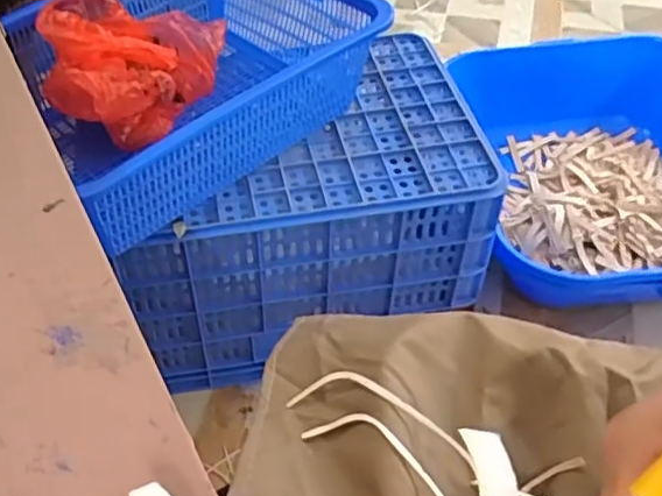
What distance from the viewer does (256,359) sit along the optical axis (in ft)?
3.764

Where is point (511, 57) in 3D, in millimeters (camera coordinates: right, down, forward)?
(350, -380, 1454)

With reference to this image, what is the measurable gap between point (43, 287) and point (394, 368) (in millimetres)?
232

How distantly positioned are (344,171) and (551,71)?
2.279 feet

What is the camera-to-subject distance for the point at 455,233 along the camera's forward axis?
1.012 meters

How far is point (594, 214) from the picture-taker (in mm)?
1313

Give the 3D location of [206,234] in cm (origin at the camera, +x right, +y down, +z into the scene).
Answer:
(-16.1, -1.7, 89.8)

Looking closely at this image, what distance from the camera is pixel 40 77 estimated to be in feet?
3.209

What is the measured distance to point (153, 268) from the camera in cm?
92.6

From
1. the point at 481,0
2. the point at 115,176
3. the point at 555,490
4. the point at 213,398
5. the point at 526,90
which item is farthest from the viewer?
the point at 481,0

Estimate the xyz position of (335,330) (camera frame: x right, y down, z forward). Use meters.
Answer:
(0.001, 0.062, 0.546)

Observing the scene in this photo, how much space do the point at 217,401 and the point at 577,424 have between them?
2.562 ft

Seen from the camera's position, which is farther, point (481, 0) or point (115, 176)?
point (481, 0)

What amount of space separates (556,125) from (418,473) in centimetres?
122.9

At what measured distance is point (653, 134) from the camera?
1.493 metres

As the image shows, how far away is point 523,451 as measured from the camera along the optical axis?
464mm

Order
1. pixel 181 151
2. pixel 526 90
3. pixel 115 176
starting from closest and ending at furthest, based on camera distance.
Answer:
pixel 115 176
pixel 181 151
pixel 526 90

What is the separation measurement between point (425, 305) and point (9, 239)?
770mm

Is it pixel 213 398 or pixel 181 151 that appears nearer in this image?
pixel 181 151

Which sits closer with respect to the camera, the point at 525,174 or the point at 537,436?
the point at 537,436

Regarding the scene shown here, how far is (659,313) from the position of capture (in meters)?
1.274

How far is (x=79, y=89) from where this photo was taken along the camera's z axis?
0.853m

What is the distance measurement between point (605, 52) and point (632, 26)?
476 mm
